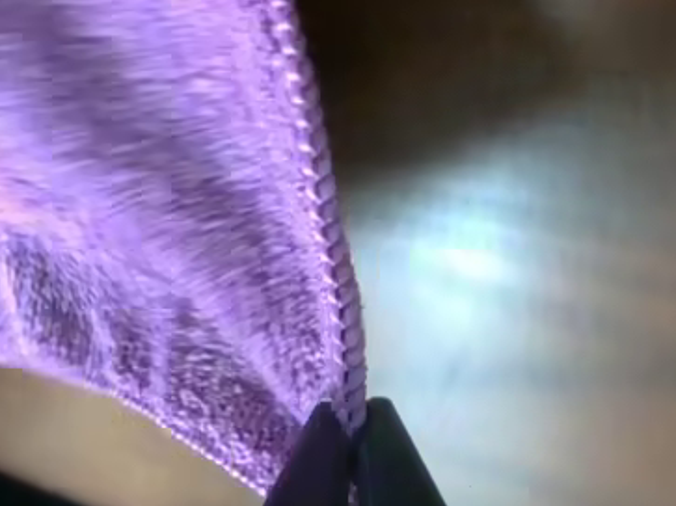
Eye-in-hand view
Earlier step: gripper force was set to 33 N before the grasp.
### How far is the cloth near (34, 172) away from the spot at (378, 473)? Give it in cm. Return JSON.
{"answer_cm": 12.9}

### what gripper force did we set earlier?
It was set to 33 N.

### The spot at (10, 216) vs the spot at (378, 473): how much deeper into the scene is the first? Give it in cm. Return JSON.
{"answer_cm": 10.6}

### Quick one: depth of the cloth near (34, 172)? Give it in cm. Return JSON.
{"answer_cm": 15.7}

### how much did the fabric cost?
Can't tell its price from a photo.

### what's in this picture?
A close-up of a purple fuzzy cloth with a stitched edge, with dark gripper tips at the bottom of the frame.

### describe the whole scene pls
A purple, towel-like cloth fills the left side, its stitched edge running down to a pair of dark gripper tips at the bottom. The background is out of focus, with a bright glare on the right, a dark area at the top and a tan area at the lower left.

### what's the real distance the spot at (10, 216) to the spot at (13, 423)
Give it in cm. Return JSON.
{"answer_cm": 15.7}

